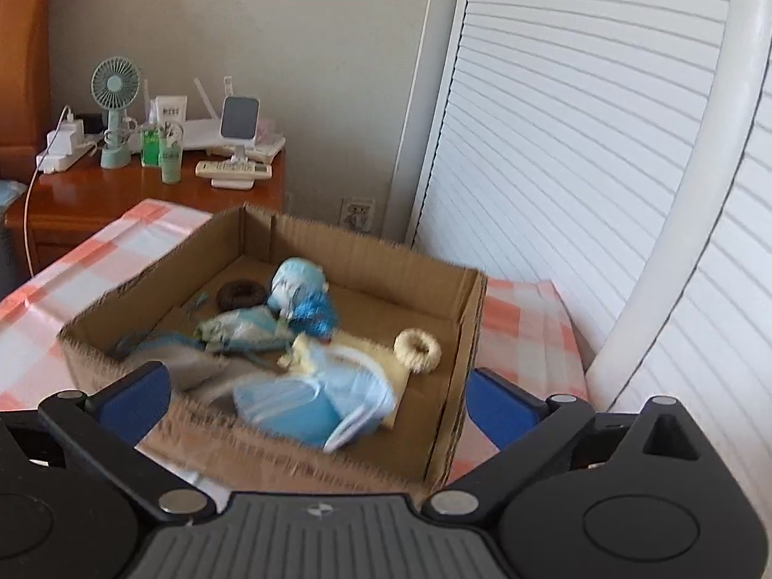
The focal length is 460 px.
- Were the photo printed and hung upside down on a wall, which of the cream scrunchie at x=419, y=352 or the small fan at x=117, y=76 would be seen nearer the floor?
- the small fan
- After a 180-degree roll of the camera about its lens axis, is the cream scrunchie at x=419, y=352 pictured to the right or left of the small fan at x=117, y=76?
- left
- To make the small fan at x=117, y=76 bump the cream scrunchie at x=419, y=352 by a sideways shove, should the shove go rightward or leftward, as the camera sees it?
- rightward
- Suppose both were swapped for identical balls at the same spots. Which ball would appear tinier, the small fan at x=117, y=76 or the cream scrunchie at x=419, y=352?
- the small fan
